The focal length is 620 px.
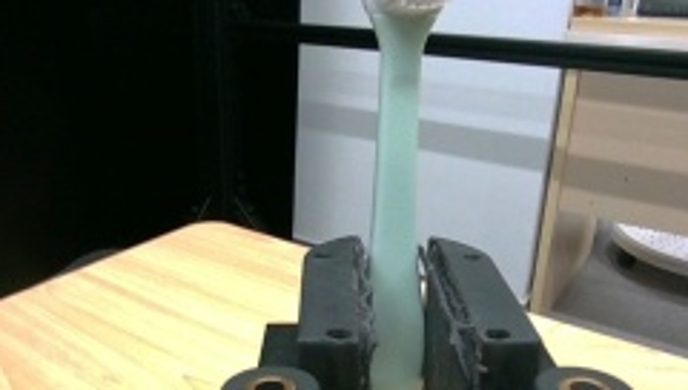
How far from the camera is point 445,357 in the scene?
8.4cm

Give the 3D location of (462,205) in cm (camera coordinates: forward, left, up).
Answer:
(153.3, -29.2, -2.7)

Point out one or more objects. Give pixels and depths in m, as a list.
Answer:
- toothbrush [399, 196]: 0.104 m

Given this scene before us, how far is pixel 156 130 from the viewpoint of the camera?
5.119 feet

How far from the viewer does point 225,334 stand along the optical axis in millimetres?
370

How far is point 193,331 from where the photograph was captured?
371 mm

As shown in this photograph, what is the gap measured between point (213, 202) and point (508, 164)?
71.6 centimetres

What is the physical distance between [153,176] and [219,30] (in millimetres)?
421

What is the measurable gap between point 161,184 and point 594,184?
105.2cm

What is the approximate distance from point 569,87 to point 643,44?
0.980ft

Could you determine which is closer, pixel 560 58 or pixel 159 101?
pixel 560 58

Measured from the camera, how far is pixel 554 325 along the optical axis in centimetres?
39.0

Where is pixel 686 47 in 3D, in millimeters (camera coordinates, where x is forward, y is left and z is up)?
(1021, -549, 234)

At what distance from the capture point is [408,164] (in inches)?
4.12

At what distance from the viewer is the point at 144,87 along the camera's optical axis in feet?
4.953

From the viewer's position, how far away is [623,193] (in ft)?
4.469

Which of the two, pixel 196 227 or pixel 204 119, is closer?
pixel 196 227

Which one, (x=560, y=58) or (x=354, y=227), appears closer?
(x=560, y=58)
